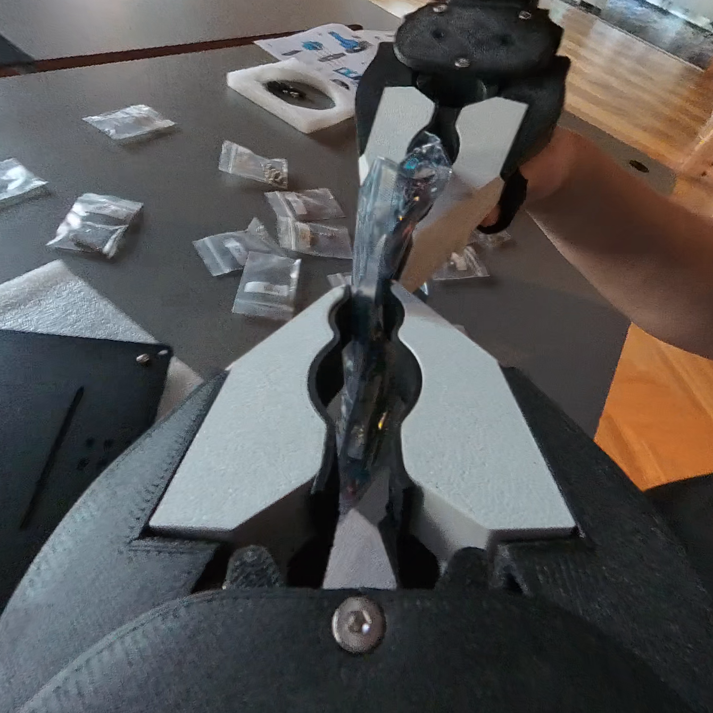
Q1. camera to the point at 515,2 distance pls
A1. It's 0.186 m away.

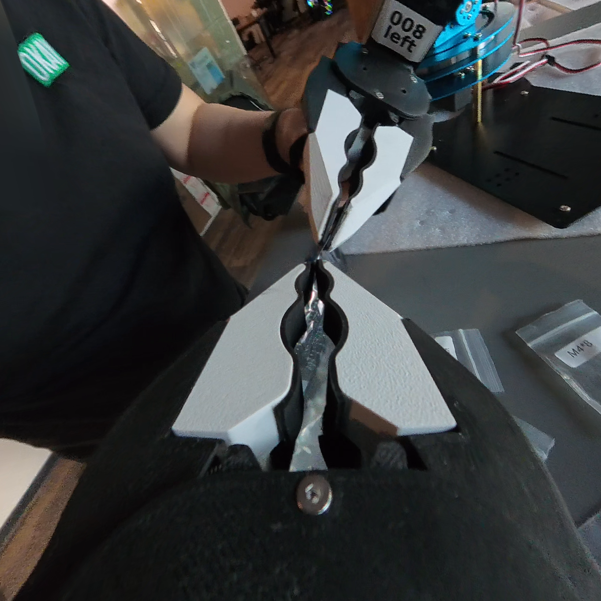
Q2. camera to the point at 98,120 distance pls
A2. It's 0.259 m away.

